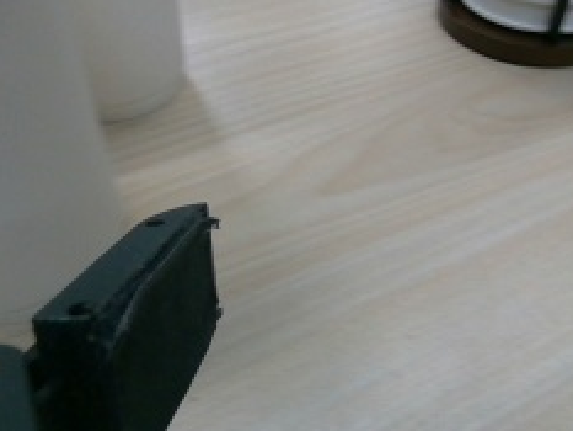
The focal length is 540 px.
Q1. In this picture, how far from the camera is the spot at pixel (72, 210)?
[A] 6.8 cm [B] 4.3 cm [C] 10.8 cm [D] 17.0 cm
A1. D

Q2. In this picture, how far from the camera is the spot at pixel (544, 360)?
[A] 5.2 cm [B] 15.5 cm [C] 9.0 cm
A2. B

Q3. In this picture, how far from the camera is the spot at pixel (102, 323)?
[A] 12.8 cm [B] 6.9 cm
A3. B

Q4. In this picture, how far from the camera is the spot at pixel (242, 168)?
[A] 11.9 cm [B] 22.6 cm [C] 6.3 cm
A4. B

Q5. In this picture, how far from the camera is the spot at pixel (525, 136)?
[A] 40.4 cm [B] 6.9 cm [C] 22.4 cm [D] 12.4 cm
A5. C

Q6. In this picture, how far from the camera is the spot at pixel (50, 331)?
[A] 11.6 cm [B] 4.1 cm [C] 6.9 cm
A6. C

